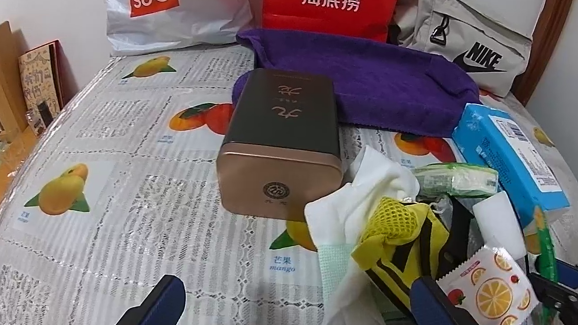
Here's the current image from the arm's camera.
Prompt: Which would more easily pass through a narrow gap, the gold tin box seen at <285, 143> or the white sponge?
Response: The white sponge

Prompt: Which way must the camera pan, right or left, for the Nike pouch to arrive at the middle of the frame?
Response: Right

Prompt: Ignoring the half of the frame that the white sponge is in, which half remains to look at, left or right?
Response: Left

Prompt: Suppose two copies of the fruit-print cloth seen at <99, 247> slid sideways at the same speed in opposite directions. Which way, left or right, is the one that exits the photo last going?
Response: Right

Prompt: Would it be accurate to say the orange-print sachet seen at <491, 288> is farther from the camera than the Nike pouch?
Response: No

